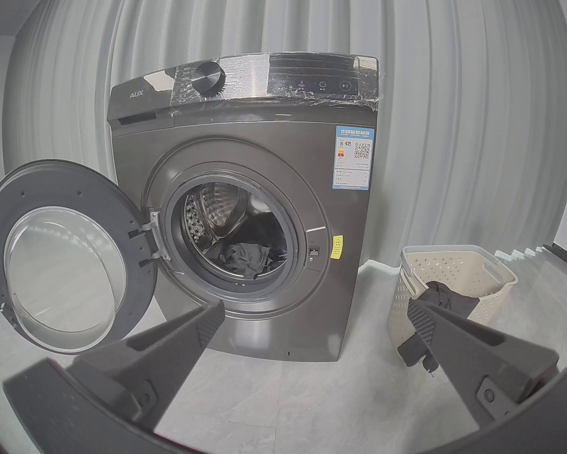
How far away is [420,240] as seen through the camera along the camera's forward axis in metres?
0.944

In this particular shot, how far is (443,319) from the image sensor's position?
64 millimetres

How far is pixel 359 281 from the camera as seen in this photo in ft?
3.206

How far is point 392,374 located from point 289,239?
0.606 meters

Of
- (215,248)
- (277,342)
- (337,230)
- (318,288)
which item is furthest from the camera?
(215,248)

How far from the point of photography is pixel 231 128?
0.321 metres

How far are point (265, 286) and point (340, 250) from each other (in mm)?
219

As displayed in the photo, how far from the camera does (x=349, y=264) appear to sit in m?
0.407

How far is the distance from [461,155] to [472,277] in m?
0.636

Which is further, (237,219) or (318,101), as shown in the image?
(237,219)

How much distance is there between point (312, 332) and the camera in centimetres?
51.9

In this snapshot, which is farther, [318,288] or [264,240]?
[264,240]

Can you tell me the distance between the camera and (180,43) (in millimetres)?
673

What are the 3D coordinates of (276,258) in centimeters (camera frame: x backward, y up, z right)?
(-70.5, -11.2, -2.7)

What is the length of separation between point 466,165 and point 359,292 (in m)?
0.890

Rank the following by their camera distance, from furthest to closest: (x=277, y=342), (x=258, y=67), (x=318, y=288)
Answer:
(x=277, y=342) → (x=318, y=288) → (x=258, y=67)

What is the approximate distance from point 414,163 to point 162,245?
1039 millimetres

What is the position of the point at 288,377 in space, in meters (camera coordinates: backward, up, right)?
(-0.570, -0.502, 0.001)

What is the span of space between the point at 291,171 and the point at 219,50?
873 millimetres

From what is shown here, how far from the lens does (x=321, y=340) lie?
1.748ft

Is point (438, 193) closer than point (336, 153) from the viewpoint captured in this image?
No

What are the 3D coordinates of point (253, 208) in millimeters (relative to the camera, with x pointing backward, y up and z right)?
(-699, 65, -109)

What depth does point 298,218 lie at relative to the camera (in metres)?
0.388
